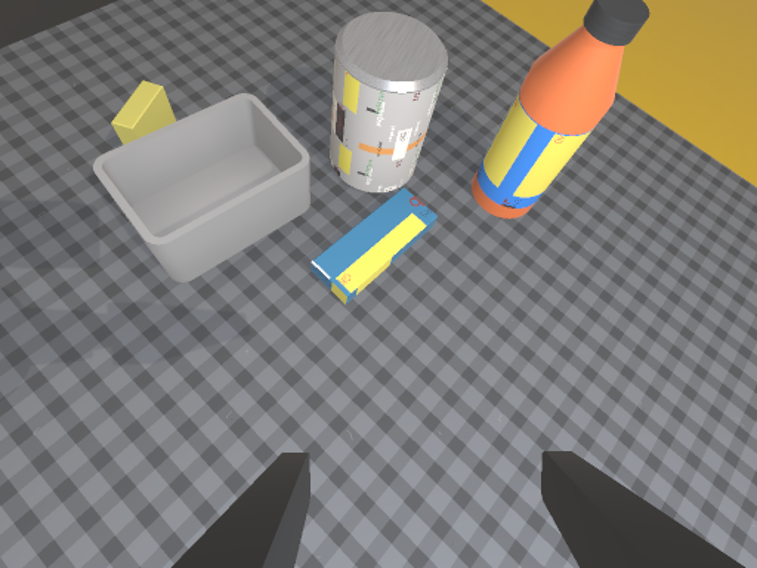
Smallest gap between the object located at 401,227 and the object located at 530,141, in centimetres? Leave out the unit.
5.0

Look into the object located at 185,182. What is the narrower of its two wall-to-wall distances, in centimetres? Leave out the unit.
7.1

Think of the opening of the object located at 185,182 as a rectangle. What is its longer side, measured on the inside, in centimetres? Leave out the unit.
11.0

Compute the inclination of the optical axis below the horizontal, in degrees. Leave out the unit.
64

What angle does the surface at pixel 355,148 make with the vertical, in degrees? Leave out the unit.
0

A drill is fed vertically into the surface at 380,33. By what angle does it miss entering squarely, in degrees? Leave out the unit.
0

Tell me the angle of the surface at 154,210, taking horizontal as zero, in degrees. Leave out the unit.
0

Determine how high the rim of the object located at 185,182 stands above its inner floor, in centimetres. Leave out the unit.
4.9

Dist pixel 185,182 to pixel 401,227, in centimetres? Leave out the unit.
17.1

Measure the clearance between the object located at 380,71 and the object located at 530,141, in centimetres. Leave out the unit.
5.2

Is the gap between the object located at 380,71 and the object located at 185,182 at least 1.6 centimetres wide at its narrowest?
Yes

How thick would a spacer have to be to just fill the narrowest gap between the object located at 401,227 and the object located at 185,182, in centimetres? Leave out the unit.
4.2

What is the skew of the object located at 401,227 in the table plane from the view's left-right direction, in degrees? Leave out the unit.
47

